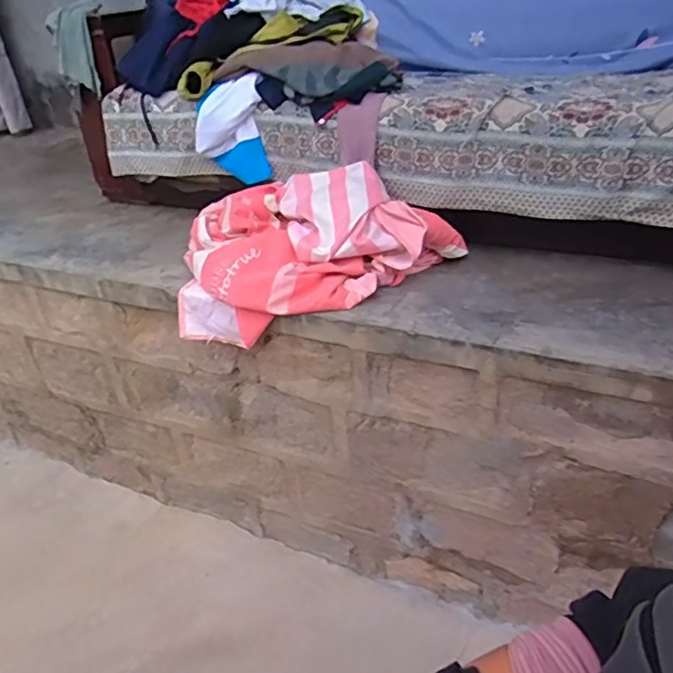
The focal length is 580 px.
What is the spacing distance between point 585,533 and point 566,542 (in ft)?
0.178

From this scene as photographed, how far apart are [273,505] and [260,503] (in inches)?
1.82

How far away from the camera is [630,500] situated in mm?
1101

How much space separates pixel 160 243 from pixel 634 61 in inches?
51.64

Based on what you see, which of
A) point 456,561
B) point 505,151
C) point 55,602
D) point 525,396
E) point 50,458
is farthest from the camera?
point 50,458

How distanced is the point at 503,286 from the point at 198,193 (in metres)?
0.954

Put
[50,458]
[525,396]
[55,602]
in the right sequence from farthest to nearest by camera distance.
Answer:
[50,458], [55,602], [525,396]

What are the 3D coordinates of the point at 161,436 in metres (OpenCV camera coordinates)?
(-0.495, 0.284, 1.649)

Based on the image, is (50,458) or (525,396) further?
(50,458)

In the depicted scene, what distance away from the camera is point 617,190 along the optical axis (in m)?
1.181

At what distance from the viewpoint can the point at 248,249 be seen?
125.8cm

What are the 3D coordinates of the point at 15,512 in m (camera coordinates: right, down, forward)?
(-1.011, 0.556, 1.834)

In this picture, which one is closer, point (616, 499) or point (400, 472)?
point (616, 499)

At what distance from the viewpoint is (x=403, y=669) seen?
1424mm

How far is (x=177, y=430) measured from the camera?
160.7 centimetres

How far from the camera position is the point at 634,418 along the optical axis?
1019mm

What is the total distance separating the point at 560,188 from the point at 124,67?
1.175 m

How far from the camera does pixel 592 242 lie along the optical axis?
4.212 ft

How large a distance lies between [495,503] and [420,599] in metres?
0.443

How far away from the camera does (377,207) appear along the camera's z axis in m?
1.247

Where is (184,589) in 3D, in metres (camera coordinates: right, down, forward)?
(-0.410, 0.683, 1.569)

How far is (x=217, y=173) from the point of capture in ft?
5.188

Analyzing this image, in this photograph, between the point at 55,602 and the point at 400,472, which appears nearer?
the point at 400,472
